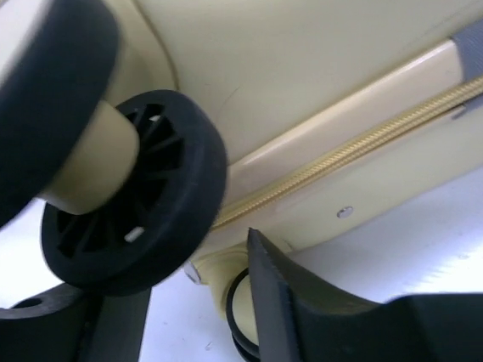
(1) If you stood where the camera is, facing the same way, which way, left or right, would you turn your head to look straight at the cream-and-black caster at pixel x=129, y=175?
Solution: left
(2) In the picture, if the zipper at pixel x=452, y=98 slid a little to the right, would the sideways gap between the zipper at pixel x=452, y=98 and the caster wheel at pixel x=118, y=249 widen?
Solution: yes
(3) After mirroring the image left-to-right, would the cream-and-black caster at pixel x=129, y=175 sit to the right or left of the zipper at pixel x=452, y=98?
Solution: right
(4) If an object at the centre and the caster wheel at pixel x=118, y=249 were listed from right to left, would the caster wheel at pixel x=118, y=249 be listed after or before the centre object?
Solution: after
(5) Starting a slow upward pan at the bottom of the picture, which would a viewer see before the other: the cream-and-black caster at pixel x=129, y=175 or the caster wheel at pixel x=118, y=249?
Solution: the caster wheel
